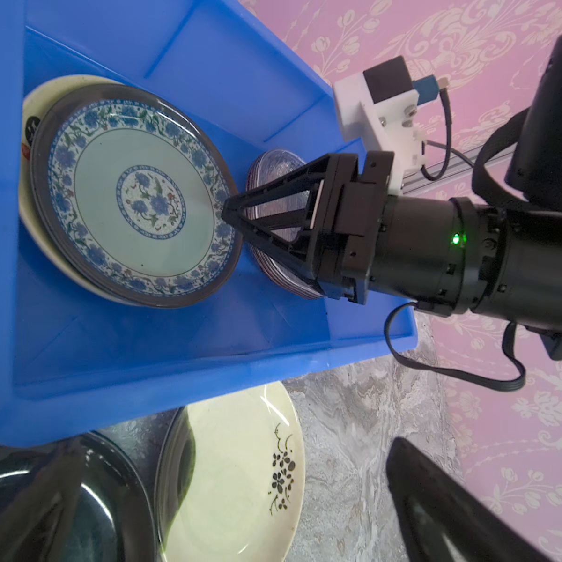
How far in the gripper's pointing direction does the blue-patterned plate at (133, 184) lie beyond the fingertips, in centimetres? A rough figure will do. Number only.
16
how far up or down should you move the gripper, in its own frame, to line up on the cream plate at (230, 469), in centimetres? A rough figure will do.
15 down
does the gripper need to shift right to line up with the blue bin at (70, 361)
no
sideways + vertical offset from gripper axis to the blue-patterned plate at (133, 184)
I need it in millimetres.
71 to the left / 42 up
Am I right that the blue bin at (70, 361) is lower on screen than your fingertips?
no
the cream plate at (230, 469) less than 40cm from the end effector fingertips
yes
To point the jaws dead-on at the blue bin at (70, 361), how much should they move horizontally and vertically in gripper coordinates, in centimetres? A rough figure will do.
10 to the left / 4 down
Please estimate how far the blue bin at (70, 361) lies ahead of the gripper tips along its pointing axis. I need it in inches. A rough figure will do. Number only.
3
